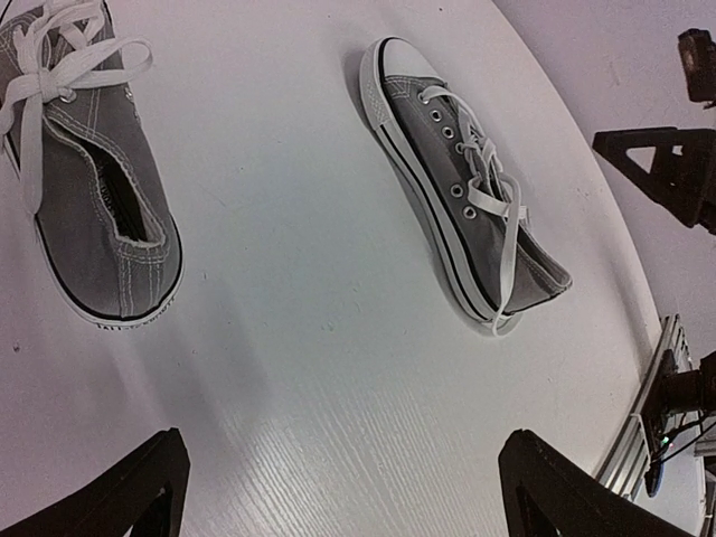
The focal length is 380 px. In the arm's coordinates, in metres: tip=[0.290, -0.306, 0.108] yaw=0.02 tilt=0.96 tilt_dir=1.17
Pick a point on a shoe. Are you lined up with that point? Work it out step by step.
Shoe: at (95, 190)
Where the gripper would land, going straight down: (245, 431)
Error right in the image ~ -0.090 m
Error up in the image ~ 0.093 m
Image right, in the arm's axes = (cos(yaw), sin(yaw)) = (cos(0.02), sin(0.02)) = (1.000, 0.020)
Image up, in the arm's axes = (-sin(yaw), cos(yaw)) = (-0.020, 1.000)
Move = error right * image right + error up * image up = -0.090 * (1.000, 0.020) + 0.093 * (-0.020, 1.000) = (-0.092, 0.091) m
New position = tip + move = (0.290, -0.306) + (-0.092, 0.091) = (0.198, -0.215) m
Length of the move = sqrt((-0.092)**2 + 0.091**2) = 0.129 m
Lined up (within 0.02 m)? 0.129 >= 0.02, so no
